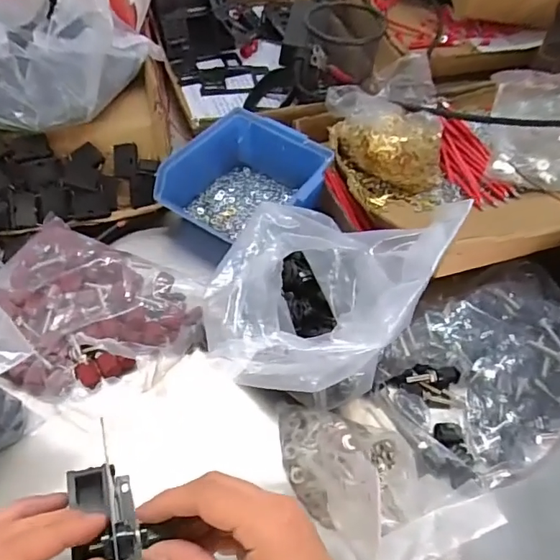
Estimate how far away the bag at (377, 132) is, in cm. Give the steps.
Edge pixels: (418, 52), (418, 210)
Real span ≈ 16.6 cm
Apparent span = 210 − 52 = 158 px
Focal length ≈ 500 px
Depth = focal length × real span / apparent span = 500 × 16.6 / 158 = 52.5 cm
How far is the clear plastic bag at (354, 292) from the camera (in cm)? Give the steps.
Edge pixels: (211, 356), (469, 201)
Real span ≈ 21.6 cm
Apparent span = √((469 − 211)² + (356 − 201)²) = 301 px
Depth = focal length × real span / apparent span = 500 × 21.6 / 301 = 35.9 cm
